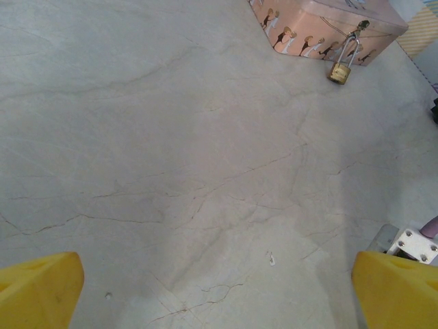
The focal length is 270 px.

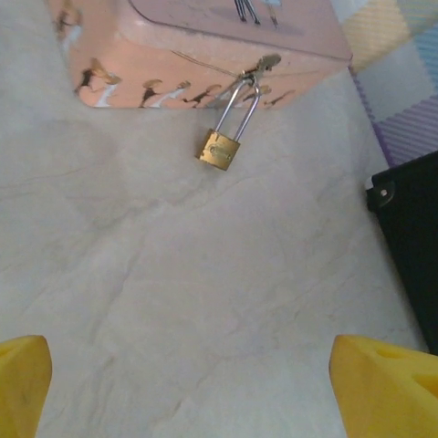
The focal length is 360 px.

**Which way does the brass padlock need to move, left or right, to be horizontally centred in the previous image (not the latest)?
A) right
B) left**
B)

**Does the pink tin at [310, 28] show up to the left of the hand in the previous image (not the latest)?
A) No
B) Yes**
A)

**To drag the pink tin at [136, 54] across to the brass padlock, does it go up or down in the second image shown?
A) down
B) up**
A)

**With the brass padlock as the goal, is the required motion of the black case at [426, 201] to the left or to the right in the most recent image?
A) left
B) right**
A)

